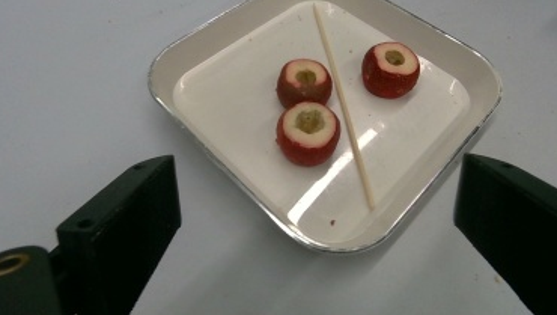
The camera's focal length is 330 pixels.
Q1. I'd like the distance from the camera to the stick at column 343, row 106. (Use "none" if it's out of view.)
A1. 0.181 metres

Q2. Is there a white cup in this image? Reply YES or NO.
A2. NO

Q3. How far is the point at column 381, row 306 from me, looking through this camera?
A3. 0.135 metres

